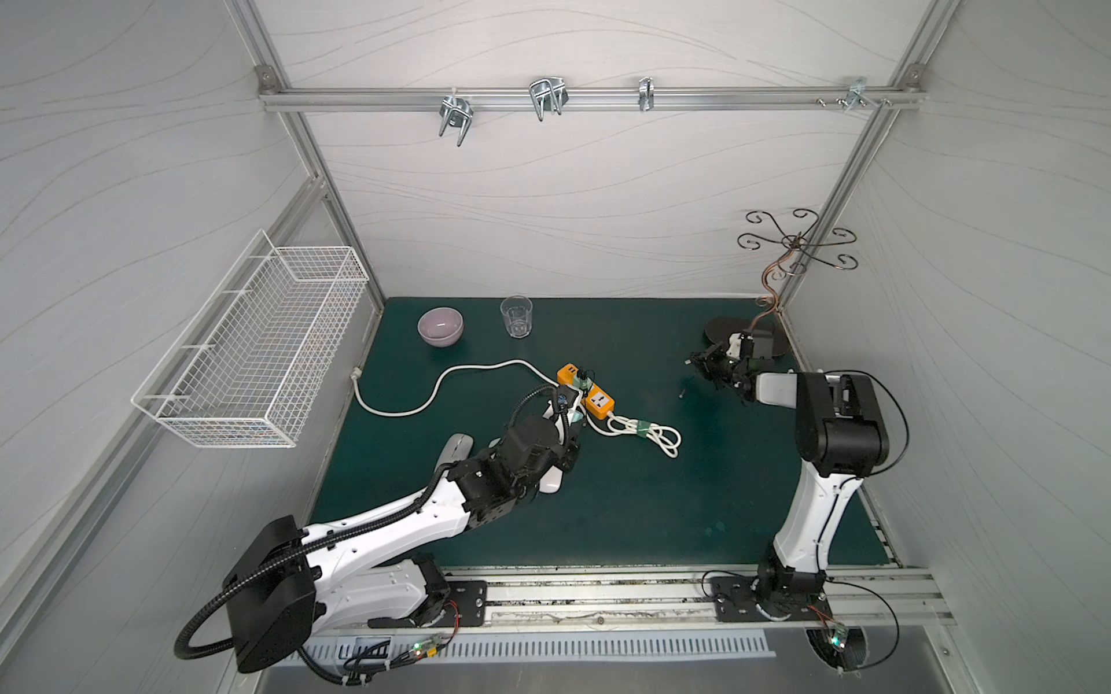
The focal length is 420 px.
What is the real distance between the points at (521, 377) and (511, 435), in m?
0.512
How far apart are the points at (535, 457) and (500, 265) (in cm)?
70.4
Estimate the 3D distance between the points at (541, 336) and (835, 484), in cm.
76.3
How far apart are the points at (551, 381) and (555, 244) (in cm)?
36.9
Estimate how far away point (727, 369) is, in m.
0.921
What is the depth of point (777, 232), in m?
0.946
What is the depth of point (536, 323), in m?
1.163
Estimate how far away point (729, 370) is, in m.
0.918
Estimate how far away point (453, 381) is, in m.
1.061
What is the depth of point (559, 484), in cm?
88.0
